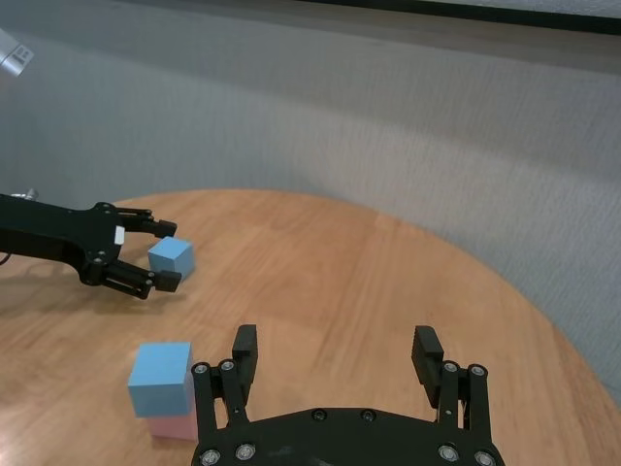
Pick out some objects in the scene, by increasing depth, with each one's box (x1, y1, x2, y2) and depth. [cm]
blue cube: [128, 343, 194, 417]; 20.8 cm
pink cube: [147, 408, 197, 441]; 23.3 cm
blue cube: [148, 237, 195, 280]; 35.5 cm

